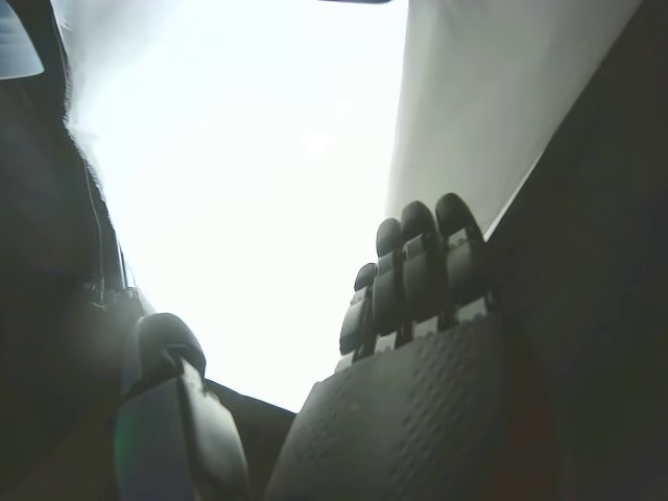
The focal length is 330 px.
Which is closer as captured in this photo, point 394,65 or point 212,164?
point 394,65

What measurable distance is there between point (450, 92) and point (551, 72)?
8.0 centimetres

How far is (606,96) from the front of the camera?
26.6 centimetres

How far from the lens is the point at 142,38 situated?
36.1 centimetres

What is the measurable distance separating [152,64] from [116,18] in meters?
0.063

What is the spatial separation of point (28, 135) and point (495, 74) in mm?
625

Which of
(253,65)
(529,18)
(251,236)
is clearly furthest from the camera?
(251,236)

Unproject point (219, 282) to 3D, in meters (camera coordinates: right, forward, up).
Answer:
(-0.229, 0.553, -0.047)

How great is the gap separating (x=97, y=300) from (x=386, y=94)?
0.566m

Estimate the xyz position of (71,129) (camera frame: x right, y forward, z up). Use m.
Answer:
(-0.405, 0.448, 0.178)

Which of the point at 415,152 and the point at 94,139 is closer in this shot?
the point at 415,152

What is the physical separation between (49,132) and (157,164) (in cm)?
17.7

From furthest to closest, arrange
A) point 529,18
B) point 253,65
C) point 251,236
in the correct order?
1. point 251,236
2. point 253,65
3. point 529,18

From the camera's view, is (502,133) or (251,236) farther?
(251,236)

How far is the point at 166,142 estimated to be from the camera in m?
0.426

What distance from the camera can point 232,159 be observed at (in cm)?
41.1

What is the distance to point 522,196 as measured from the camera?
0.348 metres

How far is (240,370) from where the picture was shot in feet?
2.287

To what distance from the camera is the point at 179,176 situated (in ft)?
1.481

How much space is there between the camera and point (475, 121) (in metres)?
0.283

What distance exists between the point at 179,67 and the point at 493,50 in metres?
0.335

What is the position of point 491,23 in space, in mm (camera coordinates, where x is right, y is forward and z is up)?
(103, 242, 176)

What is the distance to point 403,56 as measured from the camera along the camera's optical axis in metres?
0.278
